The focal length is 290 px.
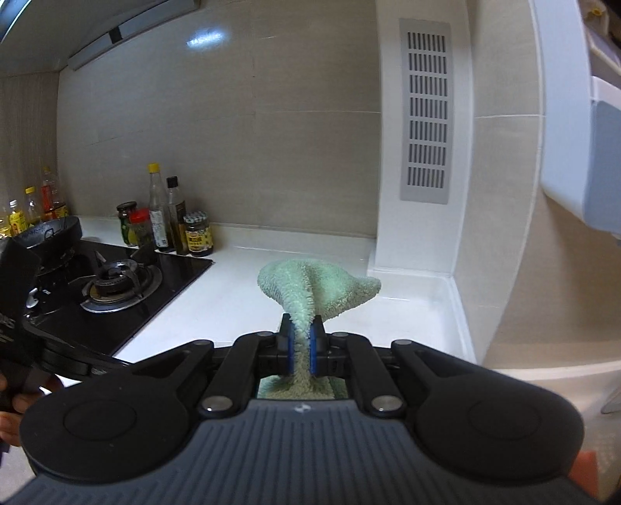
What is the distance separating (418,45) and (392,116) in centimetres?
12.9

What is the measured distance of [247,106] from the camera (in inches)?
22.77

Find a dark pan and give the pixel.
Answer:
[50, 232]

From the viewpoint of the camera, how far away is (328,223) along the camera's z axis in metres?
0.65

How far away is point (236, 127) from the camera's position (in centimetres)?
60.7

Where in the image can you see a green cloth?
(318, 286)

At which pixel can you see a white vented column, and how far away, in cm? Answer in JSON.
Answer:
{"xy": [423, 147], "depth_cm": 39.6}

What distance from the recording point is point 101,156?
0.75 meters

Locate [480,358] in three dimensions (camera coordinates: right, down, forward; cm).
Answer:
(20.5, 12.2, 26.5)

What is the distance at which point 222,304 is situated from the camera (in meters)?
0.51

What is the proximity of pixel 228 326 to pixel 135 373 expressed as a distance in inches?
15.87

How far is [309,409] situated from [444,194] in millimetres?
445

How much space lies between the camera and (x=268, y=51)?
51.2cm

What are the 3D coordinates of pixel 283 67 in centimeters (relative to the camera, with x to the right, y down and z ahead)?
(-3.6, -38.8, 52.1)

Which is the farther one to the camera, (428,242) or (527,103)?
(428,242)

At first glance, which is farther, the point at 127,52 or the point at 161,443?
the point at 127,52

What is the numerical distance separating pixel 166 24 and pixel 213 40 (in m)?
0.18

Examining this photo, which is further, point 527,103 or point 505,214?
point 505,214

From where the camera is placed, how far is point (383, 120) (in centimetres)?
39.7

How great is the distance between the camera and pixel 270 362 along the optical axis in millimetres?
92
